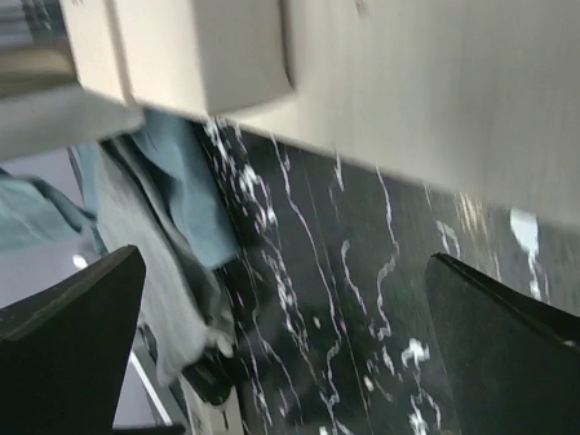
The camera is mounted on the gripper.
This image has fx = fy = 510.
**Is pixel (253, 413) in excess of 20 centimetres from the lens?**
yes

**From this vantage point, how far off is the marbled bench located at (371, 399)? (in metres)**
The camera is 0.299 metres from the marbled bench located at (371, 399).

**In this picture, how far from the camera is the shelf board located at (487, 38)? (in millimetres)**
104 millimetres, roughly.

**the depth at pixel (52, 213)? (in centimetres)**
It's roughly 33.7 centimetres from the lens.

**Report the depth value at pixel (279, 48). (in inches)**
Estimated at 6.1 inches.

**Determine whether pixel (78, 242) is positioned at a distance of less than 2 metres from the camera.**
yes

